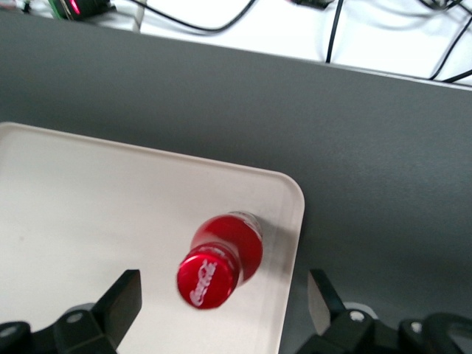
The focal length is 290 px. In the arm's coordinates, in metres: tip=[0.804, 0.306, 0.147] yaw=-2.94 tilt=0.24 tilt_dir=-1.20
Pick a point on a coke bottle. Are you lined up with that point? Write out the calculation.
Coke bottle: pixel (221, 258)
Going straight down, the gripper lands at: (221, 274)
Error right in the picture: about 0.004 m
Error up in the picture: about 0.014 m
Picture right, in the arm's axes = (cos(yaw), sin(yaw)) = (cos(-2.94), sin(-2.94)) = (-0.980, -0.200)
Picture up, in the arm's axes = (-sin(yaw), cos(yaw)) = (0.200, -0.980)
Move = error right * picture right + error up * picture up = 0.004 * (-0.980, -0.200) + 0.014 * (0.200, -0.980) = (-0.001, -0.015) m
Goal = tip + move = (0.804, 0.306) + (-0.001, -0.015) = (0.803, 0.291) m
Distance to move = sqrt((-0.001)^2 + (-0.015)^2) = 0.015 m
Lined up (within 0.02 m)? 0.015 < 0.02, so yes
